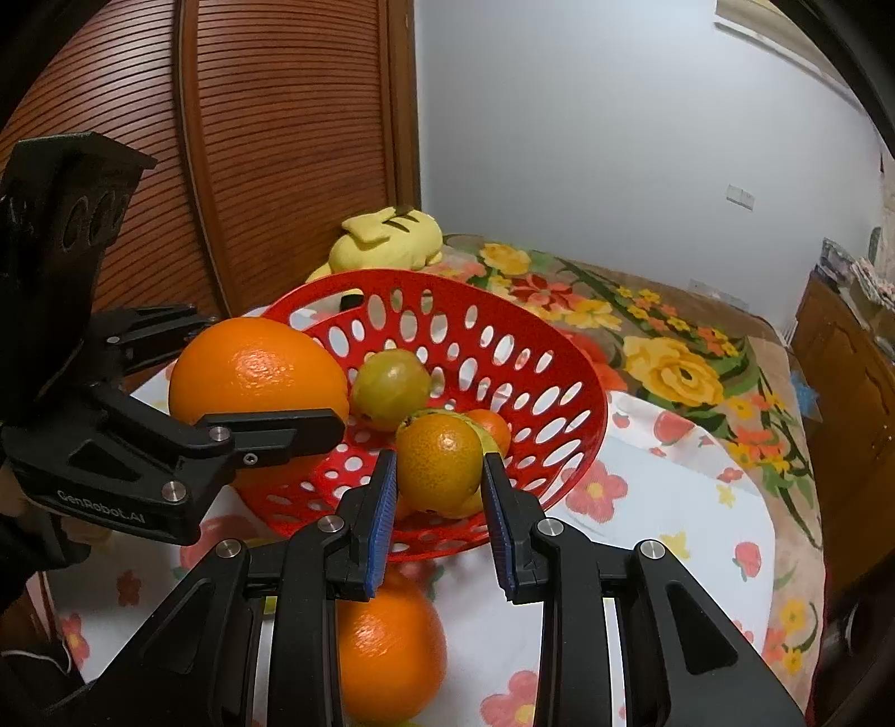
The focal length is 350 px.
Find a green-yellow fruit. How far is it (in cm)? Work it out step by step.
Position in the image: (392, 389)
Endpoints: (373, 428), (411, 352)
Size in pixels = √((411 − 373)² + (428 − 352)²) = 85 px
Real size ≈ 6.5 cm
Depth = focal length × real size / size in pixels = 350 × 6.5 / 85 = 26.8 cm
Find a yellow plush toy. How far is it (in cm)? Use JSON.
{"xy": [386, 241], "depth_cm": 95.6}
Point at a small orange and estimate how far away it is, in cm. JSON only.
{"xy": [439, 465], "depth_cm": 10.5}
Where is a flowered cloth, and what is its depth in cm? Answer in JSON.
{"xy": [641, 532], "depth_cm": 19.9}
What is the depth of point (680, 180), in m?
1.25
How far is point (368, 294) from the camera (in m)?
0.29
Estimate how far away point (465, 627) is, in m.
0.16
